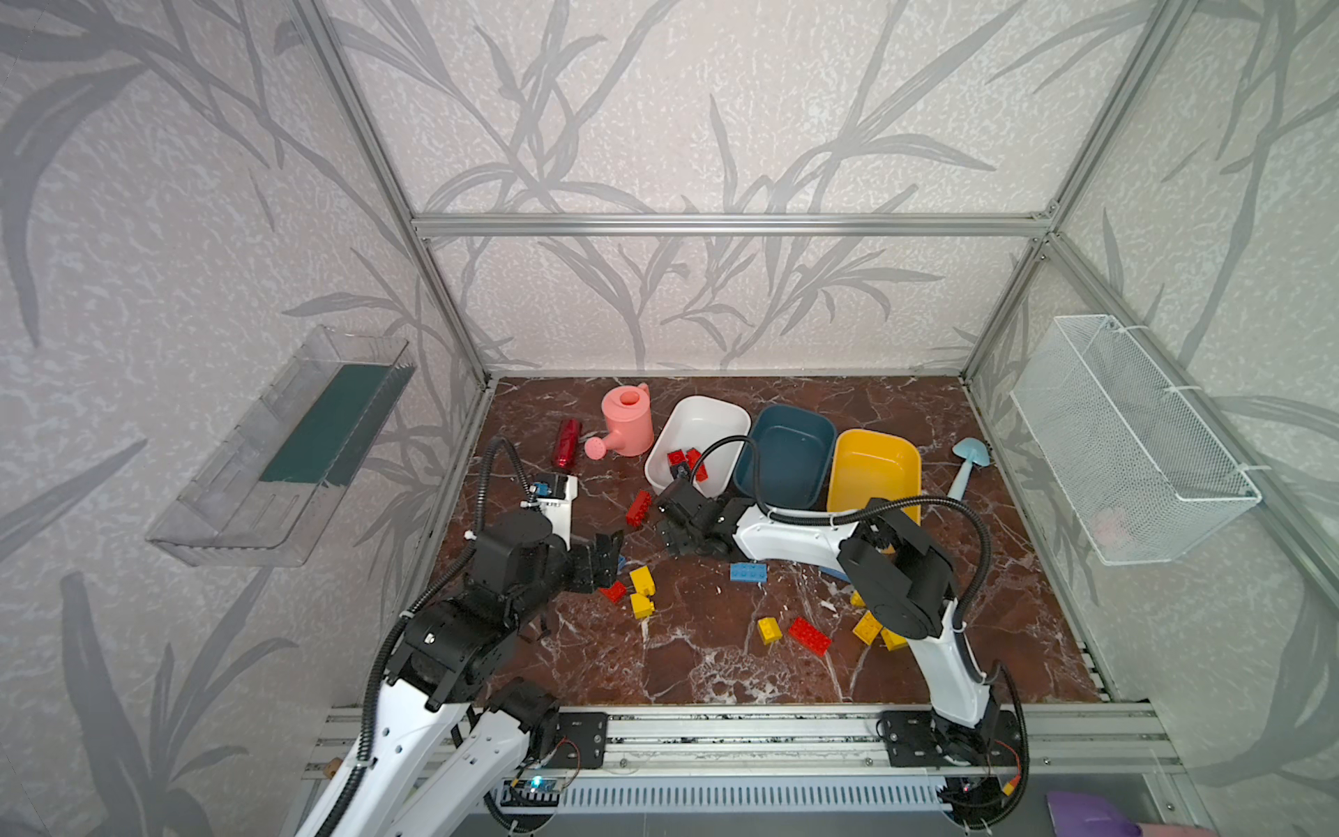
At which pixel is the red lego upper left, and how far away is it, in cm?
(635, 516), 96.5 cm
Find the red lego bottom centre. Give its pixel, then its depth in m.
(804, 632), 0.832 m
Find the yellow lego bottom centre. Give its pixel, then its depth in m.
(770, 632), 0.829 m
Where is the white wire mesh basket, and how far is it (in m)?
(1138, 492), 0.772 m
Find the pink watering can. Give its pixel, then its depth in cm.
(626, 409), 101.6 cm
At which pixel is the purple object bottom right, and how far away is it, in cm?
(1081, 814), 68.4 cm
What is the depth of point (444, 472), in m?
1.11
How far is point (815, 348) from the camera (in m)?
1.22
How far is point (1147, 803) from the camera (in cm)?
71.3
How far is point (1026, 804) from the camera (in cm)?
70.0
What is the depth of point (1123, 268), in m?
0.83
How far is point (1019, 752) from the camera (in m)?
0.73
